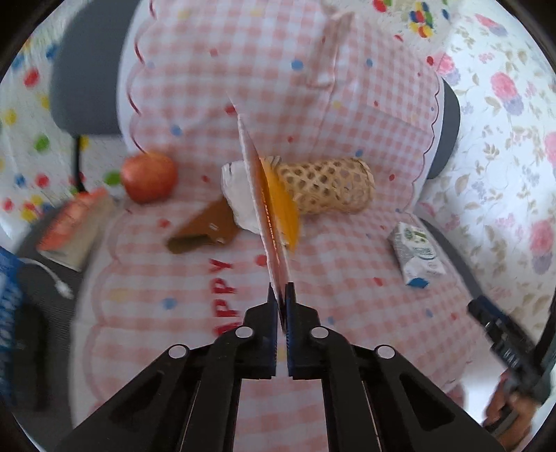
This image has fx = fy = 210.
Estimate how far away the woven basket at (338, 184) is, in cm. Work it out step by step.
True span ~ 6.8 cm
Opposite edges: (323, 160), (327, 210)
Apparent span = sqrt((327 - 323)**2 + (210 - 160)**2) = 50 px
Distance from the camera = focal length * true span / apparent span = 210 * 6.8 / 50 = 28.6 cm
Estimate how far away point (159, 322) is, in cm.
15.0
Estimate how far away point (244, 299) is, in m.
0.185
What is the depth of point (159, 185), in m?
0.234
